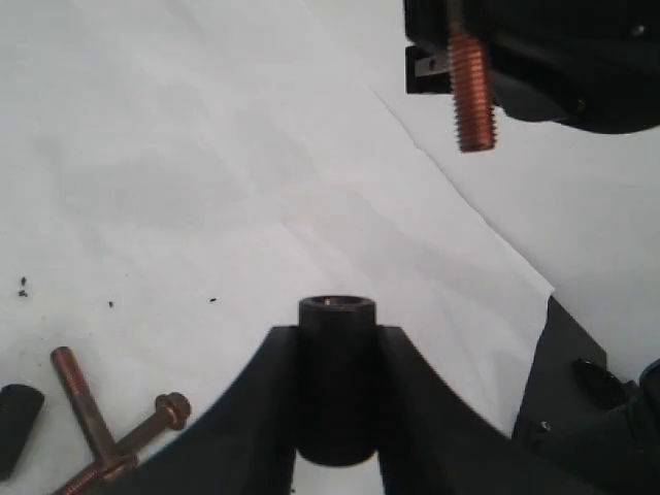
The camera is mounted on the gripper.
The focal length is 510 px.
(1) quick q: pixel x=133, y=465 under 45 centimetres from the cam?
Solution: yes
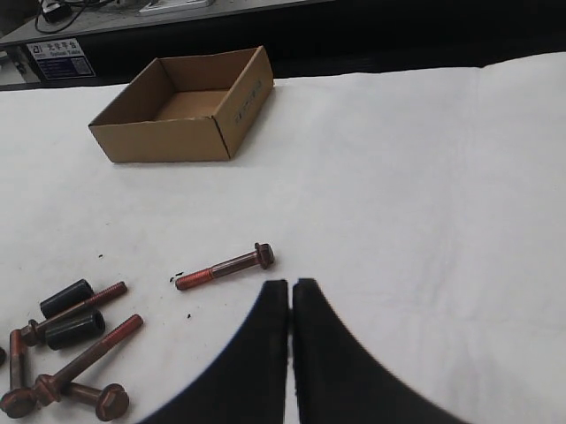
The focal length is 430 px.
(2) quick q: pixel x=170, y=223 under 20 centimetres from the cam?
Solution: no
